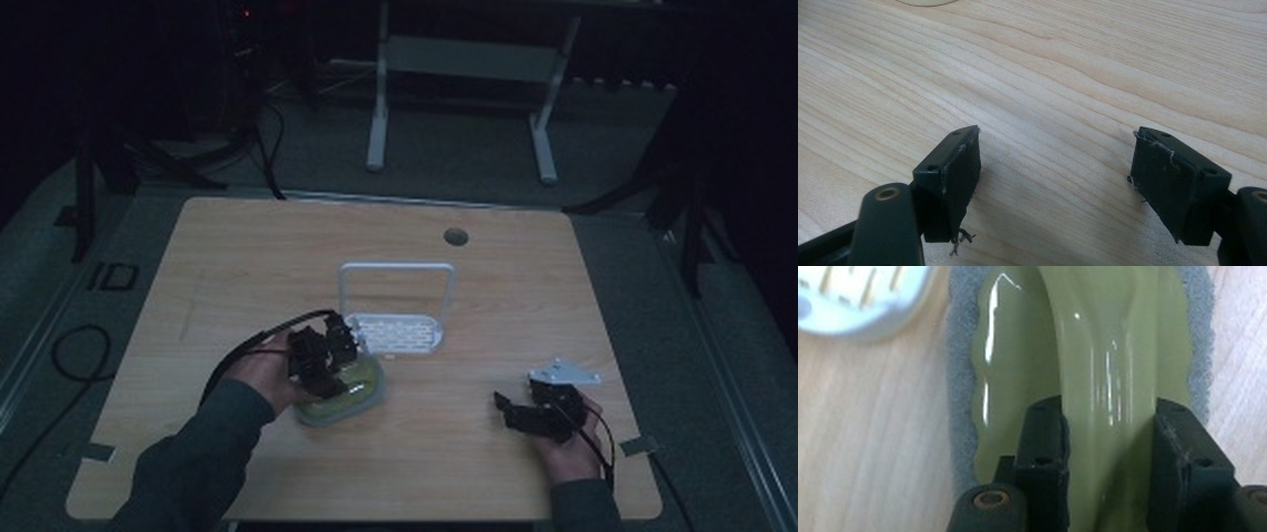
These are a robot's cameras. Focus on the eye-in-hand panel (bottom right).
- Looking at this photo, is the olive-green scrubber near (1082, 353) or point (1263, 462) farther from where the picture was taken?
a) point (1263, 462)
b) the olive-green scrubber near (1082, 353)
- a) point (1263, 462)
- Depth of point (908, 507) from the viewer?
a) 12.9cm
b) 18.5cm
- b) 18.5cm
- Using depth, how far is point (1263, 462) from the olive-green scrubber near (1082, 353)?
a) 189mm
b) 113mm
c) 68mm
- b) 113mm
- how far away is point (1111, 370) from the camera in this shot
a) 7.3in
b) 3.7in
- b) 3.7in
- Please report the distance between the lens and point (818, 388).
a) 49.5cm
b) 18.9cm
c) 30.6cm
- b) 18.9cm
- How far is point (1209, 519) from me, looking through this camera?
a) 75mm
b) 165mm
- a) 75mm
